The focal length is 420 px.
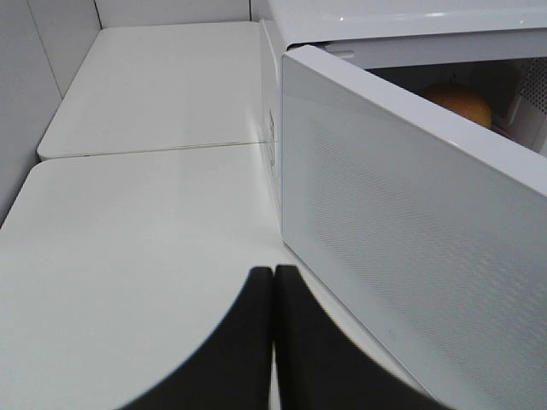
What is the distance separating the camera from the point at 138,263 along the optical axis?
0.509 meters

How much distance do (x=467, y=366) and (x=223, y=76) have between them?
72.2 centimetres

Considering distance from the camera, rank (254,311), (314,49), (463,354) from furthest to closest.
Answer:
(314,49) > (463,354) > (254,311)

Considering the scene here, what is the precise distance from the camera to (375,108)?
304 millimetres

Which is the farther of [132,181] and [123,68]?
[123,68]

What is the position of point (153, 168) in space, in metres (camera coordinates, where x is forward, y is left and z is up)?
(0.653, 0.183, 0.027)

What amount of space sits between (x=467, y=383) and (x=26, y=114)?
2.259ft

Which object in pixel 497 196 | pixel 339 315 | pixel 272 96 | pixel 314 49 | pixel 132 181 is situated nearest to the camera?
pixel 497 196

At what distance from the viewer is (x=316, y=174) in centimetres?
40.4

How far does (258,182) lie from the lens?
0.627 meters

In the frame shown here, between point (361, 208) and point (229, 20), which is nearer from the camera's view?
point (361, 208)

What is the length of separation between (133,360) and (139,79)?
62.8 centimetres

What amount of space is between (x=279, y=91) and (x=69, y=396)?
34.3 cm

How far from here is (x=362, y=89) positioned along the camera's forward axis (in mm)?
316

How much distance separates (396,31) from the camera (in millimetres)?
401

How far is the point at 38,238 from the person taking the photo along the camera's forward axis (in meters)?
0.542

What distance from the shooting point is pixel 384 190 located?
32.8 centimetres

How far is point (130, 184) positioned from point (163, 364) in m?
0.292

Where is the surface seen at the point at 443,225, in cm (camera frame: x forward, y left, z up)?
(28.9, -11.7, -2.6)

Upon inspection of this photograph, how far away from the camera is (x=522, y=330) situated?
10.43 inches

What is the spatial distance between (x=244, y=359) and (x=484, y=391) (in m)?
0.319

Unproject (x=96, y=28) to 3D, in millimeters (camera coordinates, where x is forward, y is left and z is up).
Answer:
(1058, 436, 392)

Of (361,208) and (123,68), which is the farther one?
(123,68)
